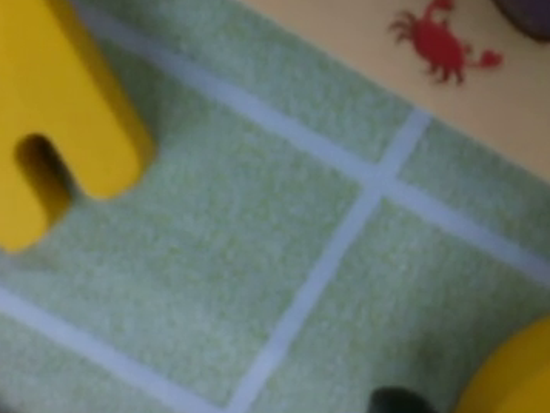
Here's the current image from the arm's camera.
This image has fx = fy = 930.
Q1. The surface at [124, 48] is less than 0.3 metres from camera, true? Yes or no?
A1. yes

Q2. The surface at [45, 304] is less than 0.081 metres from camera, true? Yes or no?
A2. no

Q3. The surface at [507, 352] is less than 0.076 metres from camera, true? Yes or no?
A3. no

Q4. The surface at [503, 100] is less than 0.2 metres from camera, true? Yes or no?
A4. yes

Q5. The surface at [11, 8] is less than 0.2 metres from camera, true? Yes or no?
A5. yes

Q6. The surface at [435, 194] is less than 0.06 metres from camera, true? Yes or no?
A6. no

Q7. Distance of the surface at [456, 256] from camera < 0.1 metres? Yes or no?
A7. no

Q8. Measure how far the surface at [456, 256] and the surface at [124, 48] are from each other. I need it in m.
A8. about 0.054 metres

